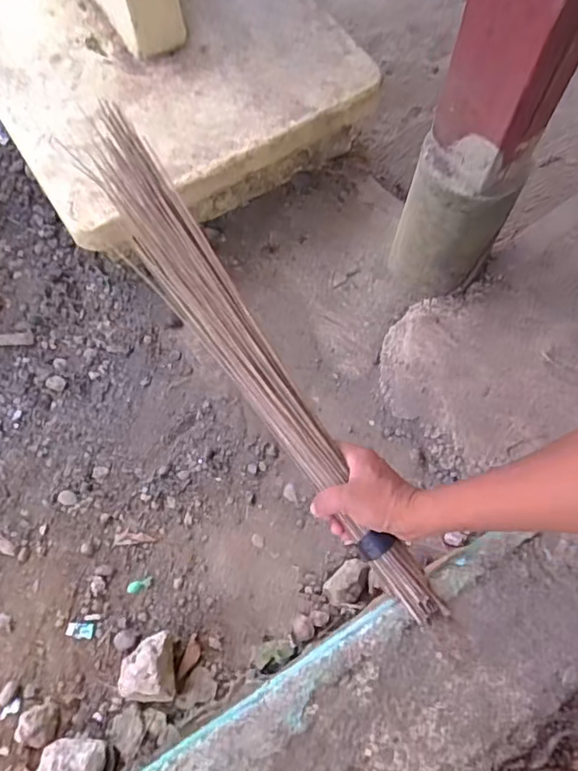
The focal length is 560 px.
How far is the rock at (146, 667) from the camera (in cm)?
99.4
